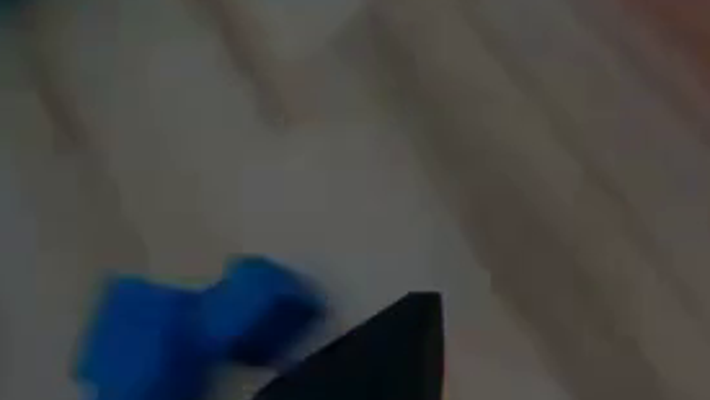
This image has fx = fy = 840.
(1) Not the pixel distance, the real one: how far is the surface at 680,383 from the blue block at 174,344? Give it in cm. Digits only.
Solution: 16.8
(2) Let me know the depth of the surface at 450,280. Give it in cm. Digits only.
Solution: 28.9
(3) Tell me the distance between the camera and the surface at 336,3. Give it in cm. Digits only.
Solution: 35.4
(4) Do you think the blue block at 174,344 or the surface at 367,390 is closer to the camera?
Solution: surface at 367,390
